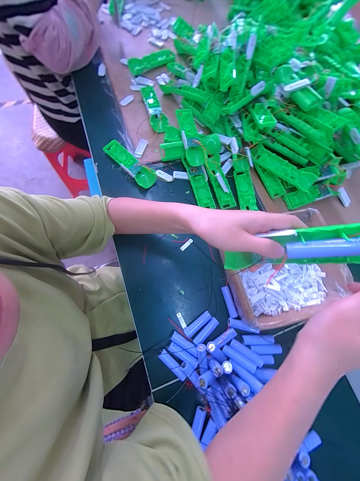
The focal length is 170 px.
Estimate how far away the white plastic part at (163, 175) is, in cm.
45.7
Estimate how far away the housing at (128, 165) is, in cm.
44.4
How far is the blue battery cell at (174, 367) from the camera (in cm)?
33.6
